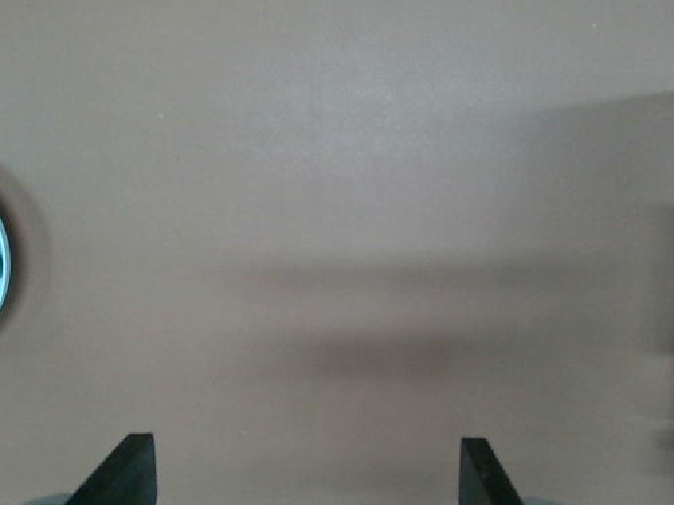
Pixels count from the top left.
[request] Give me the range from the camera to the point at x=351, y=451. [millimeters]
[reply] 552mm
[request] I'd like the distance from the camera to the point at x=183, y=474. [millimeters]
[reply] 572mm
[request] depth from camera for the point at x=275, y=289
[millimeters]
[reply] 533mm
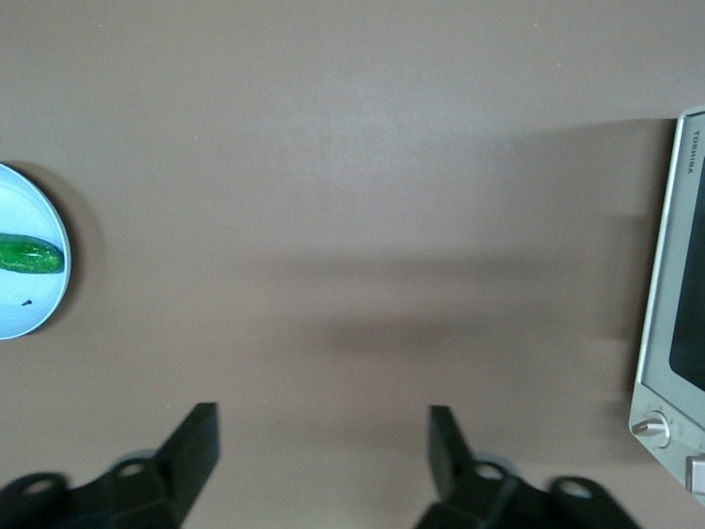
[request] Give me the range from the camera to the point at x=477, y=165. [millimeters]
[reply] 487mm
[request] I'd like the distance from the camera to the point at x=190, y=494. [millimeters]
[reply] 116mm
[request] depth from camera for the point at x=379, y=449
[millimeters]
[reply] 559mm
